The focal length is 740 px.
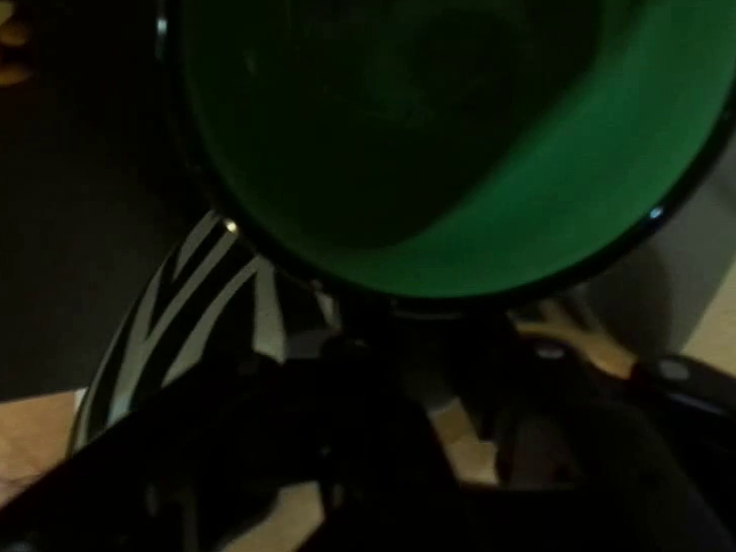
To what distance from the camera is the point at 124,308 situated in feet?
1.658

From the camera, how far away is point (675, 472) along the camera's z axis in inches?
3.87

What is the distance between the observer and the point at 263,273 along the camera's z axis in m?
0.301

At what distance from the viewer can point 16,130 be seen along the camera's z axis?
0.353m

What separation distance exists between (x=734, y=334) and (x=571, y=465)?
0.845 ft

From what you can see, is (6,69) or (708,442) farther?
(6,69)

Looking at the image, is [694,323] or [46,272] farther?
[46,272]

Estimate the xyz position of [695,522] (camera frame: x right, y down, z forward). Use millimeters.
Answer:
(35, 27, 87)

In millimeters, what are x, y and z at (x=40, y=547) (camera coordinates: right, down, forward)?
(-37, 30, 80)

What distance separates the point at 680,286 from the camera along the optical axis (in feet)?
1.143

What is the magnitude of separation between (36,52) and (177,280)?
0.404 ft

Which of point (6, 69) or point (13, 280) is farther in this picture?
point (13, 280)

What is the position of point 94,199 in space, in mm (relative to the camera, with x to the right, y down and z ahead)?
(-156, -44, 407)

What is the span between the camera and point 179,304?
31.7 cm

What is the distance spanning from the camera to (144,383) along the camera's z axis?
29.0 centimetres

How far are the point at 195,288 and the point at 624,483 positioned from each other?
9.80 inches

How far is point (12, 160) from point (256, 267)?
16.3 centimetres

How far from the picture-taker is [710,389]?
12.6 cm

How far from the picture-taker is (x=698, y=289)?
13.37 inches

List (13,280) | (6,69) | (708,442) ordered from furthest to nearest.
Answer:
(13,280), (6,69), (708,442)

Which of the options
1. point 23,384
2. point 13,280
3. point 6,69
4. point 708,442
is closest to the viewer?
point 708,442

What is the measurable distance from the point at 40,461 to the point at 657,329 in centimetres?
278.4

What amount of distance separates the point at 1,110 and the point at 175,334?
5.86 inches
